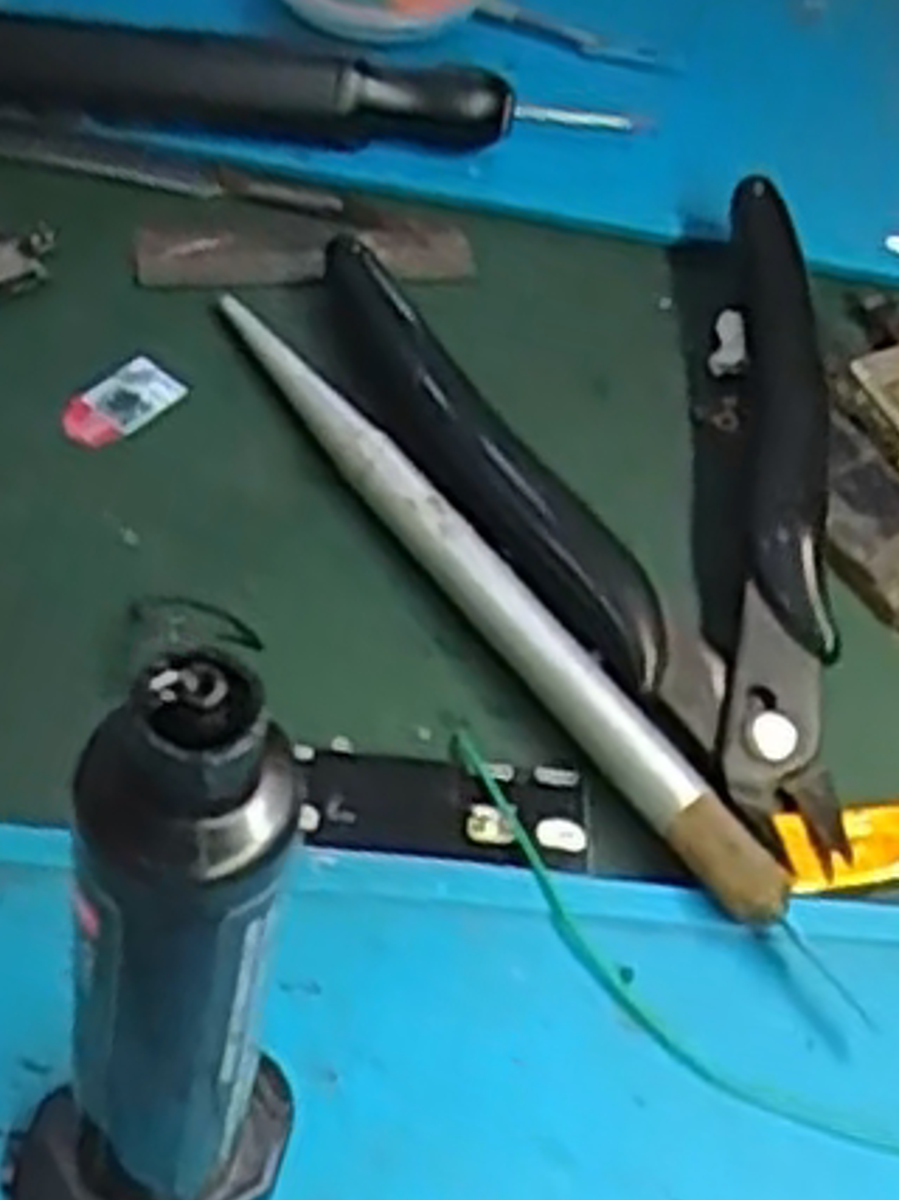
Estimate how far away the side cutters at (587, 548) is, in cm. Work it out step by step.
Opposite edges: (758, 178), (758, 835)
Physical size across the view ≈ 9.6 cm
Size in the image = 835 - 178 = 657 px
Focal length ≈ 1740 px
Distance = focal length × physical size / size in the image = 1740 × 9.6 / 657 = 25.4 cm
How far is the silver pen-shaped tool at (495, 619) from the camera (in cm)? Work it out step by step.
Opposite edges: (224, 296), (777, 918)
Physical size across the view ≈ 11.7 cm
Size in the image = √((777 - 224)² + (918 - 296)²) = 832 px
Distance = focal length × physical size / size in the image = 1740 × 11.7 / 832 = 24.5 cm
